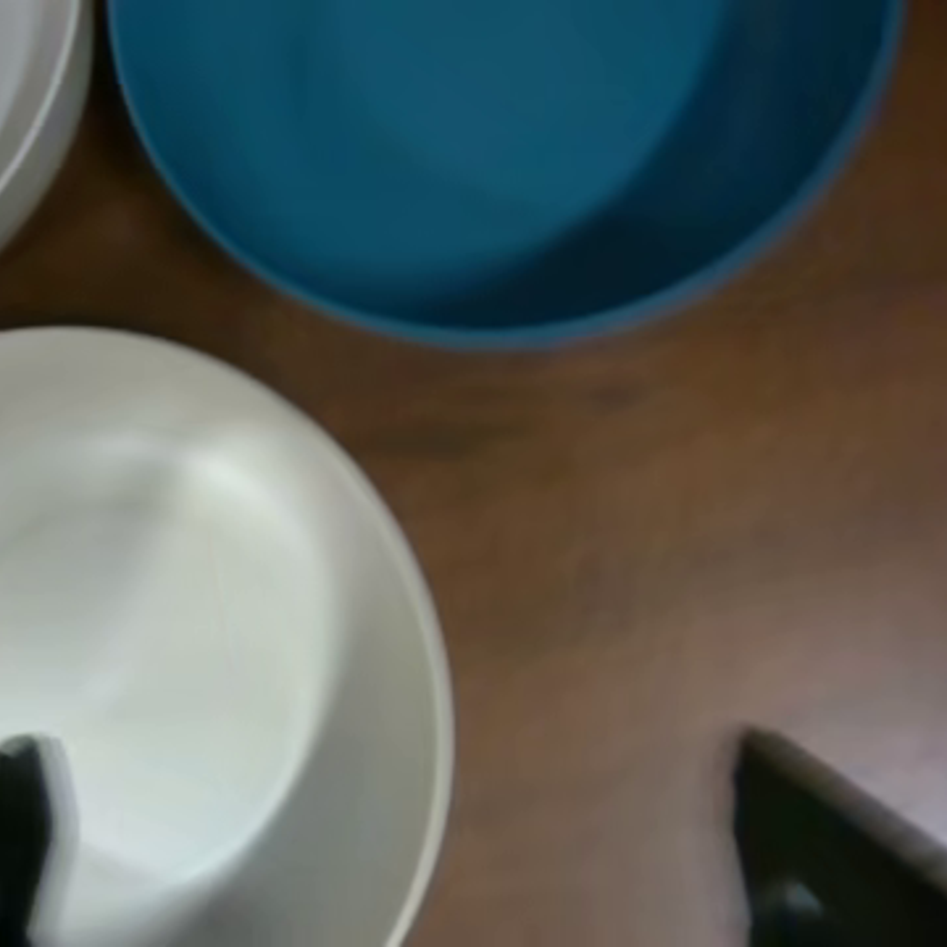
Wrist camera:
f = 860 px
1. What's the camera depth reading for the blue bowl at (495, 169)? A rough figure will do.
26 centimeters
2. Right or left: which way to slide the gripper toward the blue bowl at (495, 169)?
right
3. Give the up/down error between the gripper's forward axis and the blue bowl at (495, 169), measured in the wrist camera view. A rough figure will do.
5 centimeters up
